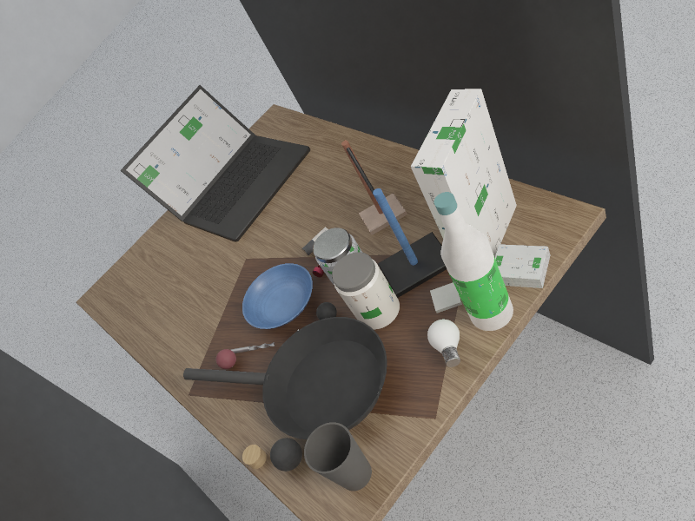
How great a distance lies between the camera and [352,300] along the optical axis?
1.144m

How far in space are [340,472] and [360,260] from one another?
36.7cm

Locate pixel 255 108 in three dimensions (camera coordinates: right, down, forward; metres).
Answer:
(-0.456, -0.758, 3.228)

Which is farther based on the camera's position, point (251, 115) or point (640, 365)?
point (251, 115)

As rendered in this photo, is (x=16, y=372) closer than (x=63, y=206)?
Yes

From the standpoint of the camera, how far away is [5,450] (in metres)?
0.955

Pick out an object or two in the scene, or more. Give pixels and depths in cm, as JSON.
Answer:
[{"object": "tile", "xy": [446, 298], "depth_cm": 118.8}, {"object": "pan", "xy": [317, 376], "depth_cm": 119.9}]

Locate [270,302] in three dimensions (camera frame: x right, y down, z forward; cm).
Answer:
(-16.1, 8.8, 136.1)

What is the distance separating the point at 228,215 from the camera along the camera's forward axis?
158.5cm

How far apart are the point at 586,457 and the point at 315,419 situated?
0.836 metres

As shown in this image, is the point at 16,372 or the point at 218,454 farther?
the point at 218,454

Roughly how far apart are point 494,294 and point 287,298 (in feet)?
1.548

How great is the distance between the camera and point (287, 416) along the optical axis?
3.815ft

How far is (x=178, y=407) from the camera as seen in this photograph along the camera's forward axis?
88.26 inches

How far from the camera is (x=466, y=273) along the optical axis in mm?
997

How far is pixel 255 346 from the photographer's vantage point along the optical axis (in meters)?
1.296

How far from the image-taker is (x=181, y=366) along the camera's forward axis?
4.448 feet

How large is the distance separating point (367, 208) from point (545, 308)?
0.741 meters
